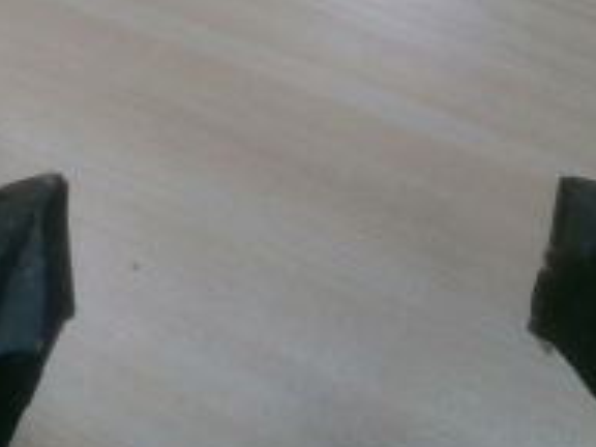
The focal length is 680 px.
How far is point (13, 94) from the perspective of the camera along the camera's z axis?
0.183 m

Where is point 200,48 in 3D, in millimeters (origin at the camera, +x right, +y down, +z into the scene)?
(-30, -53, 198)

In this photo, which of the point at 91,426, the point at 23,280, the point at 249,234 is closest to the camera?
the point at 23,280

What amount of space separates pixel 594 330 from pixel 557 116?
122 mm

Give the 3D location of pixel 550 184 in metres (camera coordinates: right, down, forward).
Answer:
(0.067, -0.011, 0.185)

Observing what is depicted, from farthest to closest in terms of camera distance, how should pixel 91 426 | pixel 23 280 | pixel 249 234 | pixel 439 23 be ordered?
pixel 439 23 → pixel 249 234 → pixel 91 426 → pixel 23 280

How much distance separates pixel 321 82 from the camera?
7.69 inches

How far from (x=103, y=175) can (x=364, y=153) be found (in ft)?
0.229

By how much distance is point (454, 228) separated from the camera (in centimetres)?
17.5

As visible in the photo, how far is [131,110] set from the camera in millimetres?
184

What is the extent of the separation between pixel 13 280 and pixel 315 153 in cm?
11.6

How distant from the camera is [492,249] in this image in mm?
173

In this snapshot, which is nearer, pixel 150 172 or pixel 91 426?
pixel 91 426

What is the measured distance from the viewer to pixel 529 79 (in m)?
0.204

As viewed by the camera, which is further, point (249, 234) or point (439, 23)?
point (439, 23)

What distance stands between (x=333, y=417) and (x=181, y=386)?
3.3cm

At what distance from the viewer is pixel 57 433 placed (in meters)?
0.140

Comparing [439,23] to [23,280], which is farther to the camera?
[439,23]

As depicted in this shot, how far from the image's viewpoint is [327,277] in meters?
0.165

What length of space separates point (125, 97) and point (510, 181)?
4.24 inches

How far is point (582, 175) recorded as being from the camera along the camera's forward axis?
188mm

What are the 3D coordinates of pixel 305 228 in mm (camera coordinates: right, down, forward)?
(2, 1, 171)

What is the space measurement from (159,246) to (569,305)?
99 millimetres
